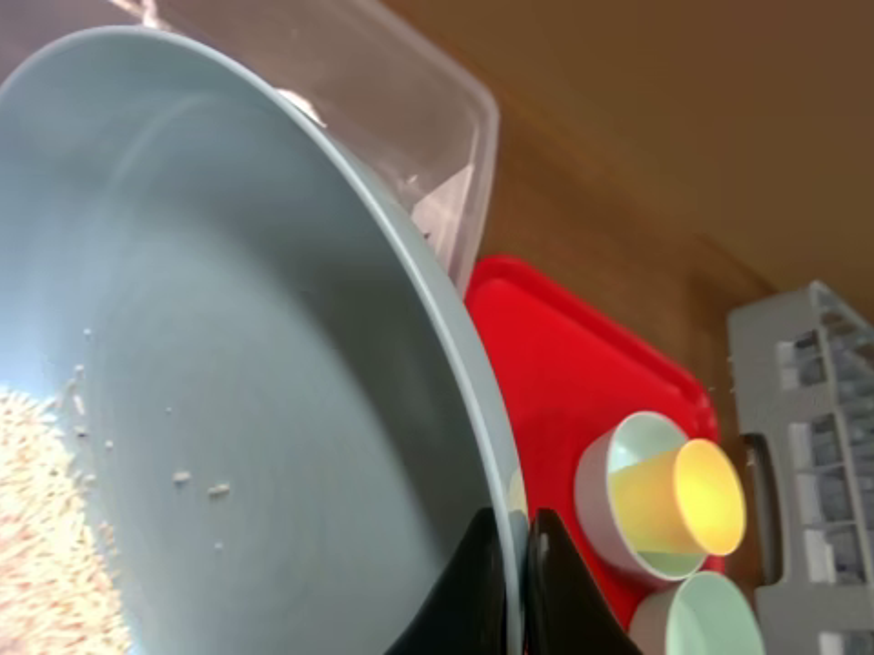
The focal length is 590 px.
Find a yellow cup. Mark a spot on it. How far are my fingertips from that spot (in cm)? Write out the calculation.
Where the fingertips would meet: pixel (516, 537), depth ≈ 9.5 cm
Yellow cup: pixel (676, 493), depth ≈ 38.2 cm
Forward = object depth - fingertip depth = 38.2 - 9.5 = 28.7 cm
Right of the fingertips ≈ 10.1 cm
Down from the fingertips ≈ 7.4 cm
Straight-line distance = sqrt(forward^2 + right^2 + down^2) = sqrt(28.7^2 + 10.1^2 + 7.4^2) = 31.3 cm
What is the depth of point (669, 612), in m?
0.410
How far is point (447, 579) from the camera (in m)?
0.069
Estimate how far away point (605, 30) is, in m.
0.524
